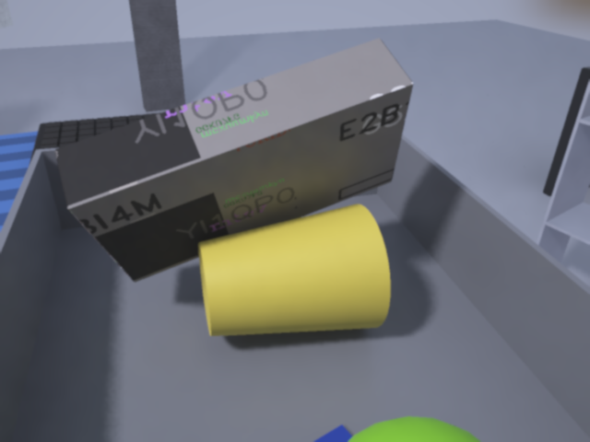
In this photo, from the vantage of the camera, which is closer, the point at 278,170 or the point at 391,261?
the point at 278,170

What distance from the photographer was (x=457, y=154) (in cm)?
226.6

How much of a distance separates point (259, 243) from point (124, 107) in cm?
268.1

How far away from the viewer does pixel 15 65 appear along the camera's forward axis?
3.419 metres

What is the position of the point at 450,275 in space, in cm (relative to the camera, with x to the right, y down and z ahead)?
(11.8, 4.2, 37.8)

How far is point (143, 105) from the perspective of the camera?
271.4 cm

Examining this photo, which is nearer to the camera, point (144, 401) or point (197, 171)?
point (197, 171)

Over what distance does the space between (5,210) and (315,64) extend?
34.2cm

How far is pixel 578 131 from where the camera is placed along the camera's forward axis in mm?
1110

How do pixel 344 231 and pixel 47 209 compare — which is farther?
pixel 47 209

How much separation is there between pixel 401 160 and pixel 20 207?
0.968 ft

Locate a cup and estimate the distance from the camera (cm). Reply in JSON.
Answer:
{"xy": [298, 275], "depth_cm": 27.7}

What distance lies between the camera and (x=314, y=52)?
3.957 metres

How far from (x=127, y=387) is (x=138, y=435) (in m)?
0.034

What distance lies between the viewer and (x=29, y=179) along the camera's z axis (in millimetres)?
347

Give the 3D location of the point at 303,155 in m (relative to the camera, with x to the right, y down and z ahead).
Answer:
(0.005, -0.036, 0.274)

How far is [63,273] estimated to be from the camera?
0.372m

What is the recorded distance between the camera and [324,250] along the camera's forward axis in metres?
0.282
